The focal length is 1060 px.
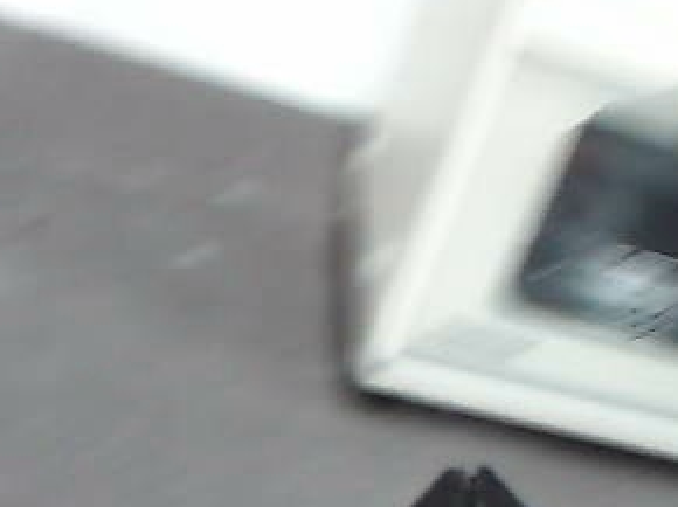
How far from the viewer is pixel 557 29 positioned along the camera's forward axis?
1.200ft

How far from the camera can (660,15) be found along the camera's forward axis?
0.364 m

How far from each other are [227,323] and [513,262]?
0.144 m

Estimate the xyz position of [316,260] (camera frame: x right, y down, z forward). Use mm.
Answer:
(-12, 4, 570)

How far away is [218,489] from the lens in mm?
391

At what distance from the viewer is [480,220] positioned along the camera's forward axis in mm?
404

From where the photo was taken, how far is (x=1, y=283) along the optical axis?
0.465 metres

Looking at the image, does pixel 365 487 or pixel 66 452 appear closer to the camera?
pixel 66 452

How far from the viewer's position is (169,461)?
39.7cm

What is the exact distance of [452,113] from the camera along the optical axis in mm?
405

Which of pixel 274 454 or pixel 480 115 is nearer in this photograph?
pixel 480 115

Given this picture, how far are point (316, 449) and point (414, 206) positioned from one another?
0.105 meters

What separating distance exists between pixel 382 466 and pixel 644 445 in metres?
0.123

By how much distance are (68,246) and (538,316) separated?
0.728 feet

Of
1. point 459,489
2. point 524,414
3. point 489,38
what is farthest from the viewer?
point 524,414

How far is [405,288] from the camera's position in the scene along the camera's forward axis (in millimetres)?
421

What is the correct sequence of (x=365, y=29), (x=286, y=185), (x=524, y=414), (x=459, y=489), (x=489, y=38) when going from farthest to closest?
(x=365, y=29), (x=286, y=185), (x=524, y=414), (x=489, y=38), (x=459, y=489)

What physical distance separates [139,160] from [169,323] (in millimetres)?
162

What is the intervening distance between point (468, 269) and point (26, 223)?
22.0cm

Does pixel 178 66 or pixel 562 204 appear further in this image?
pixel 178 66

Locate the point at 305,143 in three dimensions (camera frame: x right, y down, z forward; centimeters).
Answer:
(-2.2, -7.2, 70.8)

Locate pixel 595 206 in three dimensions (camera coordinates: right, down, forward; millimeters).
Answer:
(99, -18, 403)

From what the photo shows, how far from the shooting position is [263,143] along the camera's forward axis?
2.252ft
